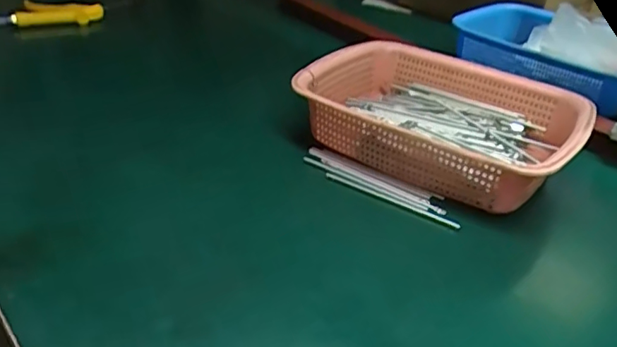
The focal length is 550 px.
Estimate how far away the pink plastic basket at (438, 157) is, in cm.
61.3
